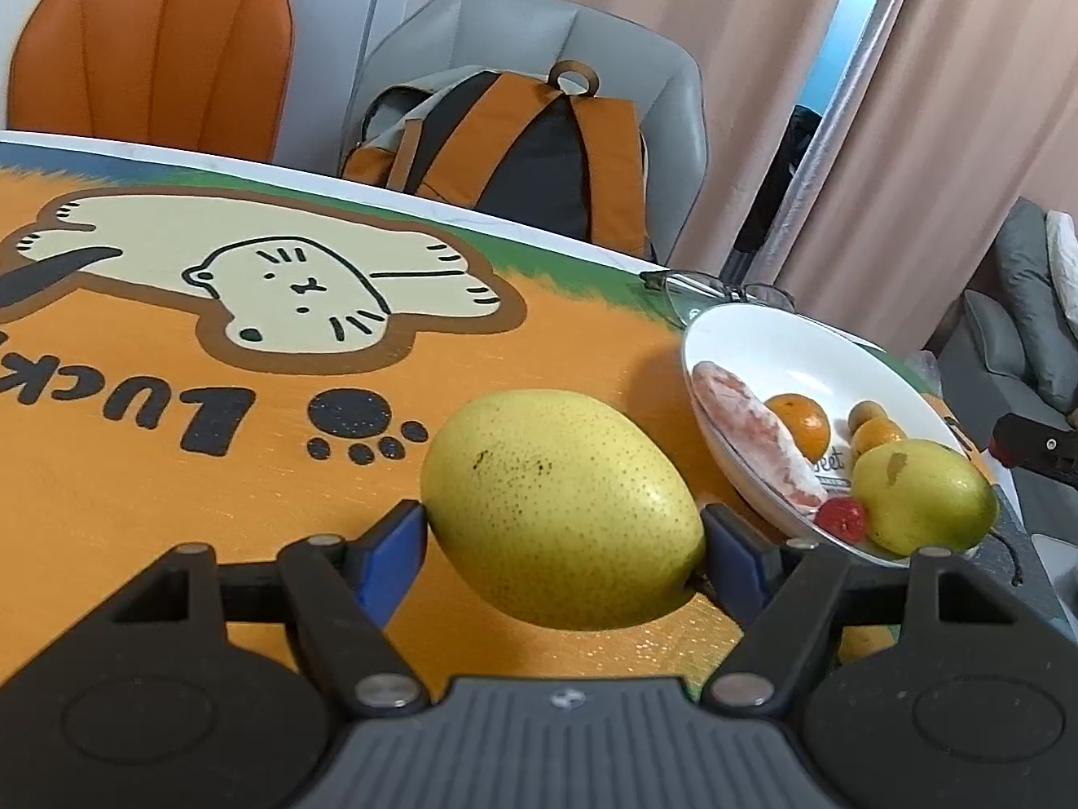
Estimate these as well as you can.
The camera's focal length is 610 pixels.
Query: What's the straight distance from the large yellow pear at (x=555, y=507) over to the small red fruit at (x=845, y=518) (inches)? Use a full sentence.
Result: The actual distance between the large yellow pear at (x=555, y=507) and the small red fruit at (x=845, y=518) is close to 7.5 inches.
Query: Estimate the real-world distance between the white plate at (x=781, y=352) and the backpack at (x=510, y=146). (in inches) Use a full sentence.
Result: Measured point to point, the white plate at (x=781, y=352) and the backpack at (x=510, y=146) are 16.6 inches apart.
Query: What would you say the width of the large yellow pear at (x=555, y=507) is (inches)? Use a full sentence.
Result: The real width of the large yellow pear at (x=555, y=507) is roughly 2.4 inches.
